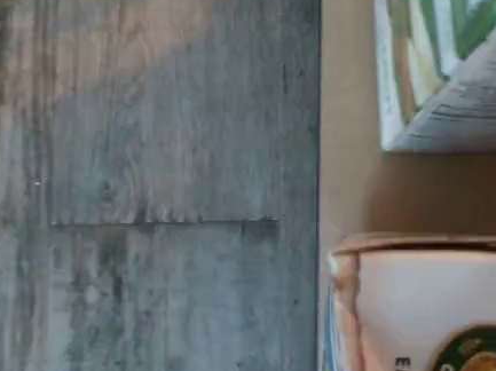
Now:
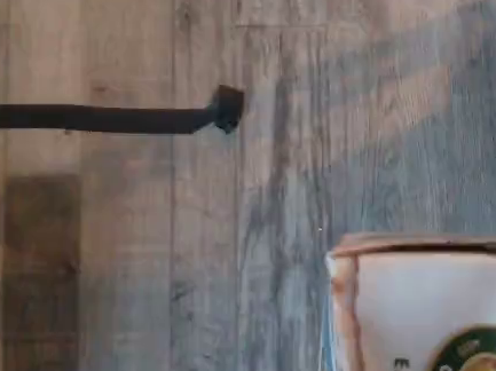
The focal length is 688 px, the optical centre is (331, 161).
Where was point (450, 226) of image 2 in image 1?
[205, 179]
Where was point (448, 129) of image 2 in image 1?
[206, 60]
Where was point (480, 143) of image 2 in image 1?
[246, 77]
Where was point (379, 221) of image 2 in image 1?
[114, 173]
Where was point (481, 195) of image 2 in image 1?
[245, 140]
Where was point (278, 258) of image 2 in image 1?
out of view
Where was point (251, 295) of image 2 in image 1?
out of view
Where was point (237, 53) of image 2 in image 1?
out of view
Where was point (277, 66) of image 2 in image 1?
out of view
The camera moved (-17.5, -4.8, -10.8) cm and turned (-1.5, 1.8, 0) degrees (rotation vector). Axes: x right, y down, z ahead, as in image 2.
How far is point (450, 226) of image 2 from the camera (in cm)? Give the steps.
Match in image 1: (205, 179)
Lens distortion: small
Corrected for the turn = (205, 179) rotated by (1.5, -1.8, 0) degrees = (183, 161)
Parallax in x = 183 − 450 = -267 px
Pixels from centre = 183 − 331 = -148 px
Depth = (focal length × move right − pixels from centre × move ahead) / parallax = (688 × (-17.5) − (-148) × (-10.8)) / (-267) = (-12040 − 1598.4) / (-267) = -13638.4 / (-267) = 51.1 cm
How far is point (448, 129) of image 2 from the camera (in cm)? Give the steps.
Match in image 1: (206, 60)
Lens distortion: small
Corrected for the turn = (206, 60) rotated by (1.5, -1.8, 0) degrees = (183, 41)
Parallax in x = 183 − 448 = -265 px
Pixels from centre = 183 − 331 = -148 px
Depth = (focal length × move right − pixels from centre × move ahead) / parallax = (688 × (-17.5) − (-148) × (-10.8)) / (-265) = (-12040 − 1598.4) / (-265) = -13638.4 / (-265) = 51.5 cm
